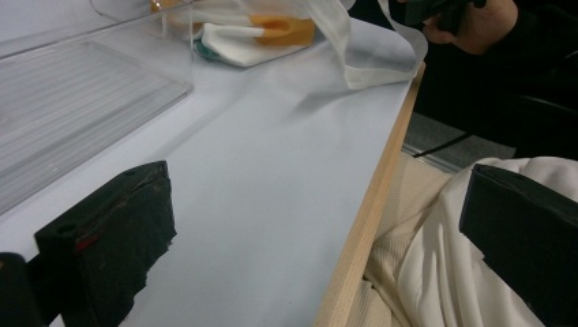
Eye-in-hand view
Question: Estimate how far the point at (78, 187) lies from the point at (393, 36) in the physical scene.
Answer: 48.4 cm

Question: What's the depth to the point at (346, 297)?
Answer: Close to 16.9 cm.

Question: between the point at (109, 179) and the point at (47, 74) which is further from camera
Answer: My answer is the point at (109, 179).

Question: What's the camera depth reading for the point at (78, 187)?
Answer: It's roughly 18.1 cm from the lens.

